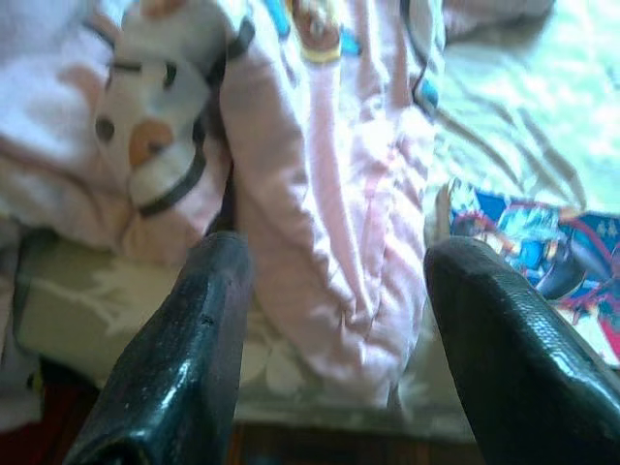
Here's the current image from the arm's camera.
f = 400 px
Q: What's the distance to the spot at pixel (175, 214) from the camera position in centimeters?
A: 23.1 centimetres.
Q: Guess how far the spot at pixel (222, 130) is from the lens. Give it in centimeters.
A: 26.5 centimetres.
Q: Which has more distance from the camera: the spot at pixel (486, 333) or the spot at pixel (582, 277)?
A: The spot at pixel (582, 277).
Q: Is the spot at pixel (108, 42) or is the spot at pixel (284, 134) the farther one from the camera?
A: The spot at pixel (108, 42).
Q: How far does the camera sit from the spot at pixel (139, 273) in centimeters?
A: 29.8 centimetres.
